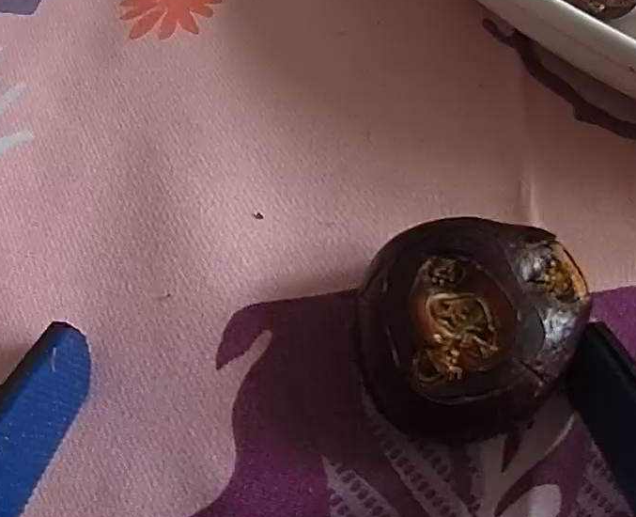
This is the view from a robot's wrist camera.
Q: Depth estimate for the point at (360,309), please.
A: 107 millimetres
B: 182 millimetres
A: A
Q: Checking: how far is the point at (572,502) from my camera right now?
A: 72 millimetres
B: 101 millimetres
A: B
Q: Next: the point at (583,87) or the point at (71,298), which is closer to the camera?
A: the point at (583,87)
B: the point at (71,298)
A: B
